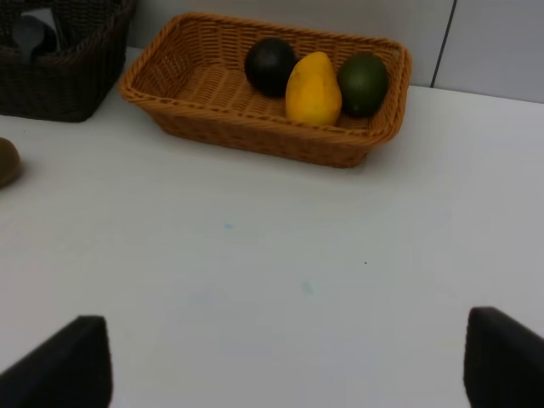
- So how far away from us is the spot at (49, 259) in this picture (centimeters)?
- roughly 48.1 centimeters
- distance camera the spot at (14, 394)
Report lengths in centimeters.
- roughly 9.1 centimeters
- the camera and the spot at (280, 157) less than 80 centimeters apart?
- yes
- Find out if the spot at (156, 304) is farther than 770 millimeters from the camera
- no
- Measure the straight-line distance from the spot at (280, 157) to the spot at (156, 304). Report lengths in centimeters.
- roughly 22.3 centimeters
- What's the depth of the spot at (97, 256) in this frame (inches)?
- roughly 19.1 inches
